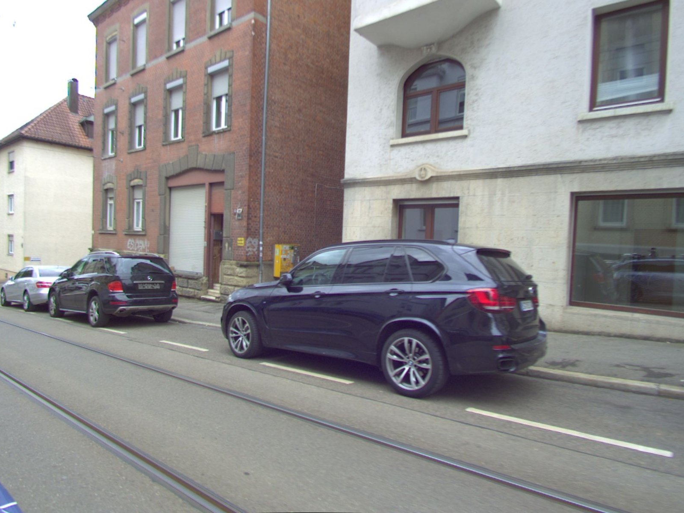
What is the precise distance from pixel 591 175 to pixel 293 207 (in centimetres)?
888

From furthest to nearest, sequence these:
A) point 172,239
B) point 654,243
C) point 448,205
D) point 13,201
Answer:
point 13,201 → point 172,239 → point 654,243 → point 448,205

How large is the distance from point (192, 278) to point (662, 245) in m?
13.4

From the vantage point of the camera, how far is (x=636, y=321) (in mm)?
6973

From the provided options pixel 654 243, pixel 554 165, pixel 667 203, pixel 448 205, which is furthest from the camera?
pixel 654 243

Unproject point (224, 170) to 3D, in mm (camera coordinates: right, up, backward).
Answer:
(-3775, 2670, -13404)

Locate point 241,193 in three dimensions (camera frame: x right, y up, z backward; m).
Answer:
(-3.05, 1.84, -12.73)

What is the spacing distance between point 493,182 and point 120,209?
51.0 feet

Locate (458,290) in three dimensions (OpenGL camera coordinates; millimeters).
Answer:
(1199, -337, -4509)

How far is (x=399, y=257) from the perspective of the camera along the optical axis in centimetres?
658

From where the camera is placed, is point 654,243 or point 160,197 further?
point 160,197

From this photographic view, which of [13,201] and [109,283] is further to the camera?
[13,201]

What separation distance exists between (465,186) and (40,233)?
28741 millimetres

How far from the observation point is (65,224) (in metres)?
28.0

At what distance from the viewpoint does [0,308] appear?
46.2 feet

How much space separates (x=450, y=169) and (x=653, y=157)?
3.18 meters

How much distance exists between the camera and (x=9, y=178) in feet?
92.2

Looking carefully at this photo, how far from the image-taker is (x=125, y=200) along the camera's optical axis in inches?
683

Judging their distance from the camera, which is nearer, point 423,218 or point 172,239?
point 423,218

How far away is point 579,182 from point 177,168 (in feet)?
40.7

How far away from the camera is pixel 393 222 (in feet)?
31.7

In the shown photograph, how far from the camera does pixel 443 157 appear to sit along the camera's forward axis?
8911mm

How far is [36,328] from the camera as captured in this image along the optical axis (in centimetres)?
936
